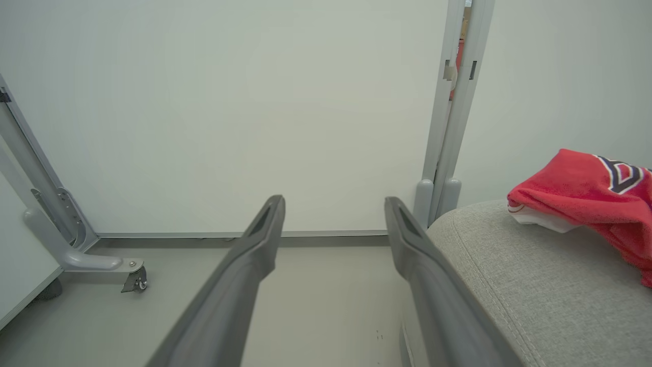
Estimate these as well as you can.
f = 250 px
farther item, the grey post near (448,127) vs the seat near (534,291)	The grey post.
Euclidean the spot at (547,34)–the spot at (413,145)	32 cm.
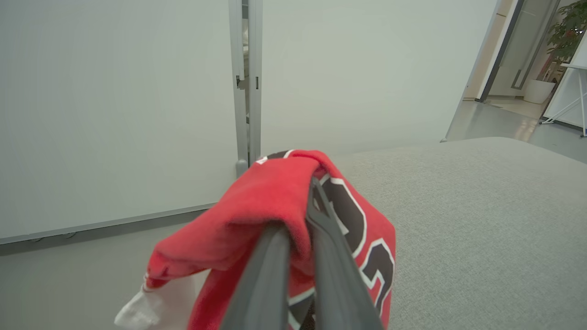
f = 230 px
farther item, the spot at (131,189) vs the spot at (413,242)	The spot at (131,189).
Euclidean the spot at (413,242)–the seat near (481,220)	14 cm.
